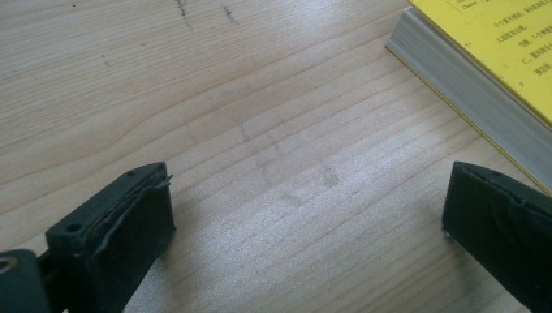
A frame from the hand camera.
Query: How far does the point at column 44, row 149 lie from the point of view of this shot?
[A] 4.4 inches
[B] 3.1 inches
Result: A
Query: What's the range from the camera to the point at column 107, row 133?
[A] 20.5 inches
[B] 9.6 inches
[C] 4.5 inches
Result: C
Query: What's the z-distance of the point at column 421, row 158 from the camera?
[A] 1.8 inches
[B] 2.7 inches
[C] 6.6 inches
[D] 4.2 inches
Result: D
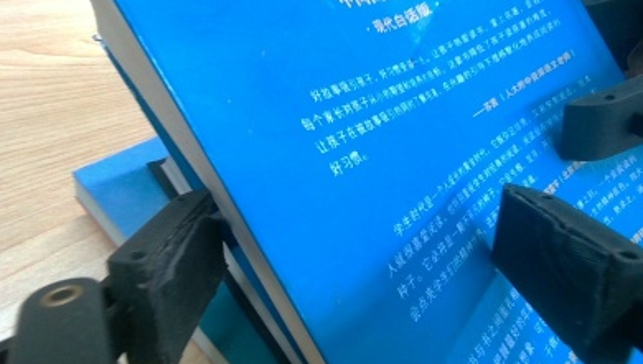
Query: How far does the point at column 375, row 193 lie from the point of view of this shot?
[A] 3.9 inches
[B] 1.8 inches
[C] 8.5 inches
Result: A
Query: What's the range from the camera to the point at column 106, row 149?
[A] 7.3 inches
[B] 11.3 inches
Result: A
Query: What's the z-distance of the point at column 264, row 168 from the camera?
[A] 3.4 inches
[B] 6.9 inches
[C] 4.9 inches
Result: A
